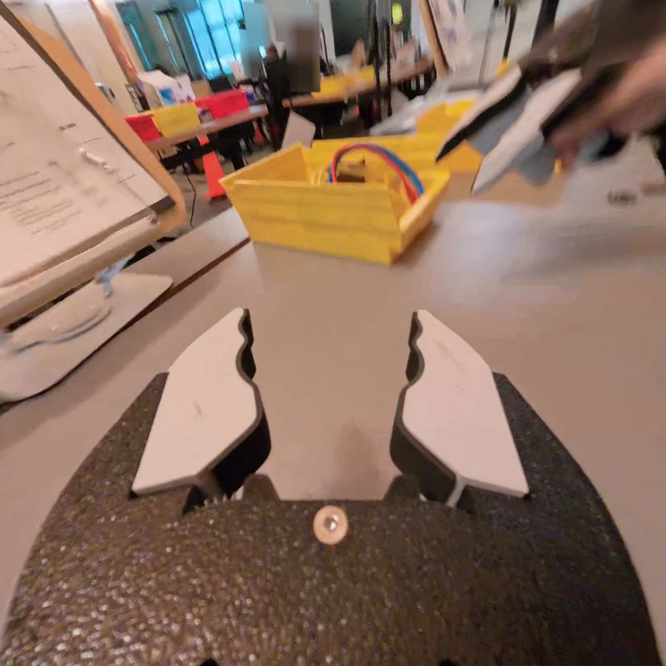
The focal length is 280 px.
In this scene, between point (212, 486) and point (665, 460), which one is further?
point (665, 460)

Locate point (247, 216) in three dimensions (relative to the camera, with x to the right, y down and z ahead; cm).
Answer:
(-13.9, -18.8, 45.1)

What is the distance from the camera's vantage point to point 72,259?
269 mm

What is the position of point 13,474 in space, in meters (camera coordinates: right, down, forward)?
(-0.265, 0.118, 0.232)

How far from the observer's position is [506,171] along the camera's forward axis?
22.8 cm

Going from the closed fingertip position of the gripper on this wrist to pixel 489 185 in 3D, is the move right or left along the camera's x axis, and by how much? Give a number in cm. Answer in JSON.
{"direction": "right", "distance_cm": 13.4}

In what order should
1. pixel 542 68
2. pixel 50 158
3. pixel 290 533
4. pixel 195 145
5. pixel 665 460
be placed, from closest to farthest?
pixel 290 533 → pixel 665 460 → pixel 542 68 → pixel 50 158 → pixel 195 145

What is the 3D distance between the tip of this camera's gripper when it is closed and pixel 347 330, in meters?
0.156

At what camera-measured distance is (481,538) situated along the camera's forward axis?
47 millimetres

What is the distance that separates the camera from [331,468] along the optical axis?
199 mm

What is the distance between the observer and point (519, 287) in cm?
30.6

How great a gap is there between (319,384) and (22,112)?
393 mm

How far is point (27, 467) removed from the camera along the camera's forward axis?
0.772 feet

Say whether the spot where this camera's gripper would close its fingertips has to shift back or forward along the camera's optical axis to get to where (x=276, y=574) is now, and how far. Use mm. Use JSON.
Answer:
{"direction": "back", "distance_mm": 100}

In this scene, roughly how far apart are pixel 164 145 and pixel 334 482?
185.5 cm

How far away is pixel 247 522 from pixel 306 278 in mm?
356

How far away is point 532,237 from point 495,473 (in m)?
0.419

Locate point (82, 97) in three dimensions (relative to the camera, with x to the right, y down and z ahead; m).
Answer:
(-0.282, -0.265, 0.315)

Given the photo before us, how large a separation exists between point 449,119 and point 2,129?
65.8cm

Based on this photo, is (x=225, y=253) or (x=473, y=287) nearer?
(x=473, y=287)

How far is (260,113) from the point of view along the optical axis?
6.082ft

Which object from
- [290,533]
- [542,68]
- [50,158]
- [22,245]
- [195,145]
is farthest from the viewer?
[195,145]

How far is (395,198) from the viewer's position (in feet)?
1.585

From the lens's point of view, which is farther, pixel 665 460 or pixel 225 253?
pixel 225 253

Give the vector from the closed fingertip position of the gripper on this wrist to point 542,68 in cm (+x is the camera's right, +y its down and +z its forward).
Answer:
(17.3, -20.8, 8.8)

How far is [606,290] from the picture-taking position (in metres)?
0.284

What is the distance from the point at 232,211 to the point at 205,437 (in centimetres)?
67.0
